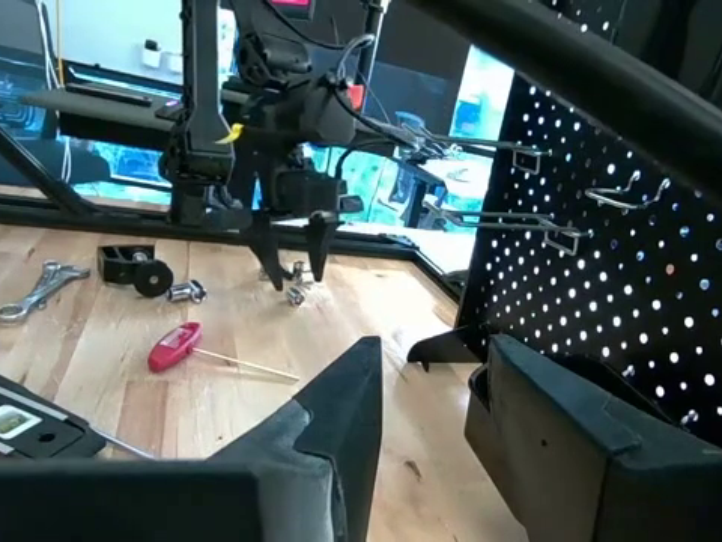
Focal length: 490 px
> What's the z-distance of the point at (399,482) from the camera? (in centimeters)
34.5 centimeters
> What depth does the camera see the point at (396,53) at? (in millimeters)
3259 millimeters
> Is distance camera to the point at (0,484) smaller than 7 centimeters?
yes
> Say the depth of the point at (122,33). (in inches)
102.6 inches
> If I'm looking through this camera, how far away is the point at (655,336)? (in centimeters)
30.8 centimeters
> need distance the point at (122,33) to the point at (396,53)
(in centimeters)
162.9 centimeters
